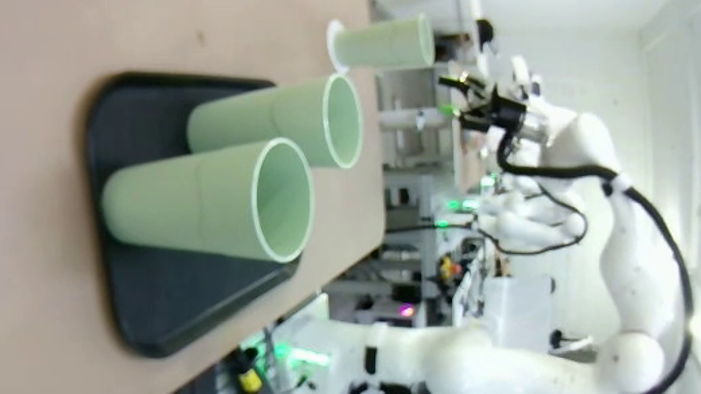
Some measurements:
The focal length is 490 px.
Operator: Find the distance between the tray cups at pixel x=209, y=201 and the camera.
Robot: 32.0 centimeters or so.
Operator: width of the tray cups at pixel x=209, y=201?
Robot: Somewhere near 7.1 centimeters.
